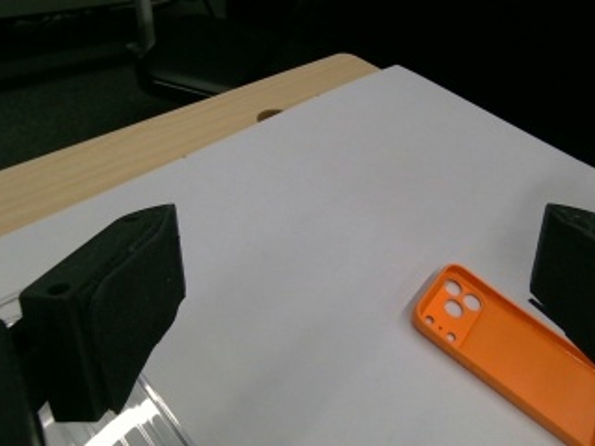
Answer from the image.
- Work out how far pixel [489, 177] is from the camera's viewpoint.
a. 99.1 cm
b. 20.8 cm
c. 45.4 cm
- c
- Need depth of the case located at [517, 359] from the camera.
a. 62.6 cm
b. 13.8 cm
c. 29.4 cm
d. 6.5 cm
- c
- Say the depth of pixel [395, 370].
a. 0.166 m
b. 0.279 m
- b
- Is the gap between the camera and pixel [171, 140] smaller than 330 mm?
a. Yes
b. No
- b
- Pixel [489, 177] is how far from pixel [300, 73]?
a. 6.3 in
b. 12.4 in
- b
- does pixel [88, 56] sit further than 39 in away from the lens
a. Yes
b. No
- a
